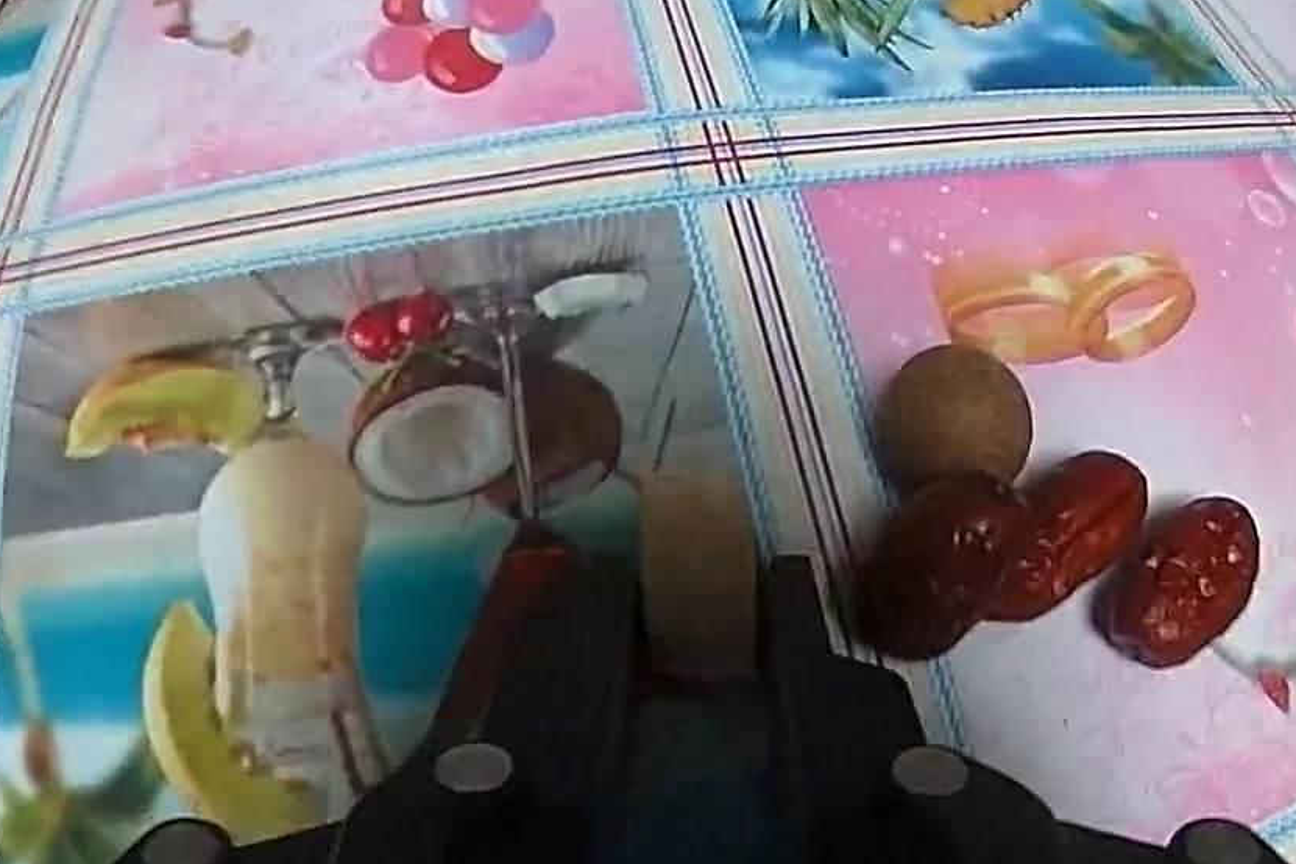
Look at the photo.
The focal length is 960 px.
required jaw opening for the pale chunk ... 14 mm
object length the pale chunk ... 27 mm
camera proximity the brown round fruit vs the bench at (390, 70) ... the brown round fruit
